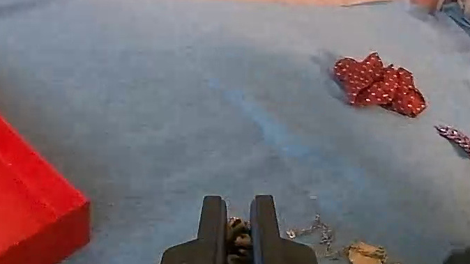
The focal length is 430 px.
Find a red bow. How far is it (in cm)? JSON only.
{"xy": [367, 83], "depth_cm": 41.2}
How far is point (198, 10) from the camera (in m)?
0.552
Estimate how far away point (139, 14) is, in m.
0.500
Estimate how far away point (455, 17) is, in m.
0.804
